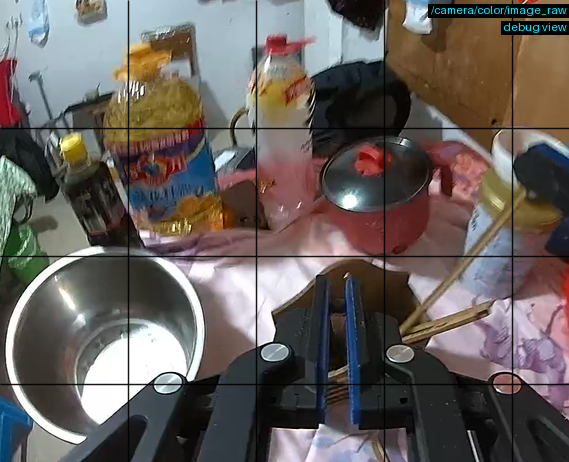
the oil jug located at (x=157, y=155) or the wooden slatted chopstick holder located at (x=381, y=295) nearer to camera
The wooden slatted chopstick holder
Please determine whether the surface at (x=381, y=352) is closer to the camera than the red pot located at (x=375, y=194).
Yes
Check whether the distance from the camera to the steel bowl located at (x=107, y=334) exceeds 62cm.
No
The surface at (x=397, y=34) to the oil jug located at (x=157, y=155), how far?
About 97.6cm
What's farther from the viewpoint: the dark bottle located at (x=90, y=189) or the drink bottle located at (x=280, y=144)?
The drink bottle
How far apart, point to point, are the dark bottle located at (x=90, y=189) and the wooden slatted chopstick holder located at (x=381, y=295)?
About 37.8cm
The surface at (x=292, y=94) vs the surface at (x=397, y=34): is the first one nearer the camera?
Yes
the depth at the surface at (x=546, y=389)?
About 33.4cm
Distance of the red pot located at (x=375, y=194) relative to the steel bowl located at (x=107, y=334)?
About 44.8cm
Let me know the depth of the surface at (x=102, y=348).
About 44.3cm
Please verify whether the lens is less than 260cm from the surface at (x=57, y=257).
Yes
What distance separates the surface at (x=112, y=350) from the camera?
About 44.4cm
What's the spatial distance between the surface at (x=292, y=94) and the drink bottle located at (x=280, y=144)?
About 8.2cm
